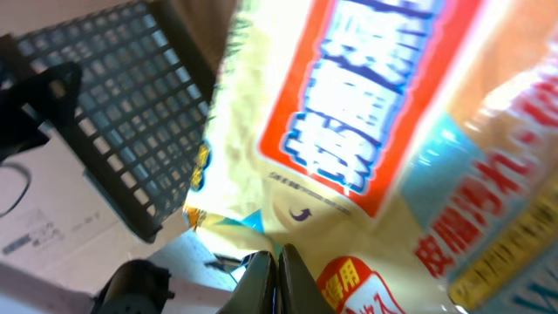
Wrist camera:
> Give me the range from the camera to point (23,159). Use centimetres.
70.5 centimetres
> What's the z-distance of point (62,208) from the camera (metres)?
0.786 metres
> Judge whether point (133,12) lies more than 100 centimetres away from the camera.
no
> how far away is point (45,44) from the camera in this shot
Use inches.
17.0 inches
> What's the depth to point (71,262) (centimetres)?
83.7 centimetres
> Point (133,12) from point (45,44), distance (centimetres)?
14.2 centimetres
